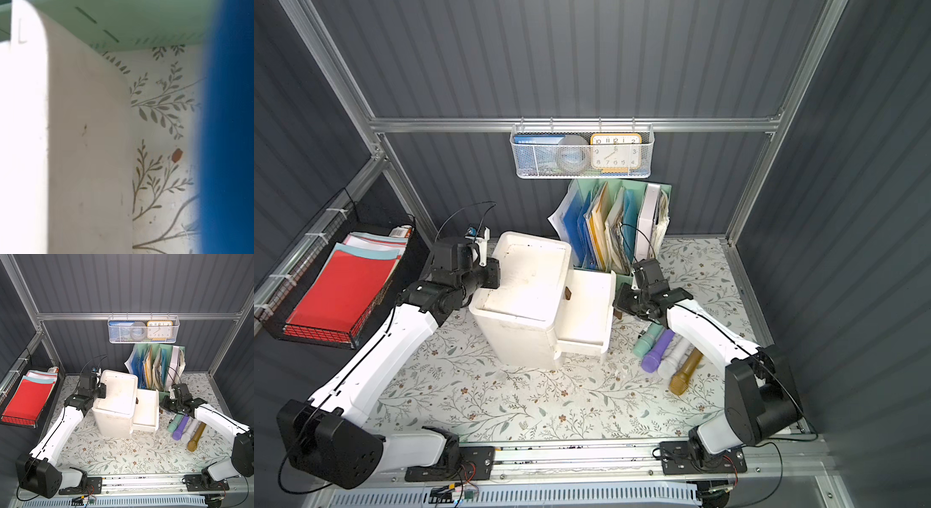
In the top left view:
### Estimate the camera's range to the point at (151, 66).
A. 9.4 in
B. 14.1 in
A

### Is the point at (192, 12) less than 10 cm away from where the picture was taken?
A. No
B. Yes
A

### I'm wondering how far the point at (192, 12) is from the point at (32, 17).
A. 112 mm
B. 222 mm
A

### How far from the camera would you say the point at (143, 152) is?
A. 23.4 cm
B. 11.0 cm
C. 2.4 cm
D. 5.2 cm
A

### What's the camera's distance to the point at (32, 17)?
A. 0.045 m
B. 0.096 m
B

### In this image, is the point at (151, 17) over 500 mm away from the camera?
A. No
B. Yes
A

